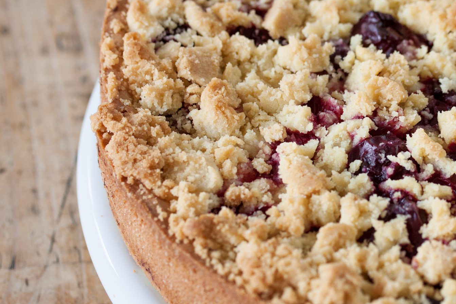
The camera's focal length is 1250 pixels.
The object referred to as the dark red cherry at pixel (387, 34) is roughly 1.0 inches long.
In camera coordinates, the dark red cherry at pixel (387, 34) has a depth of 16.2 inches.
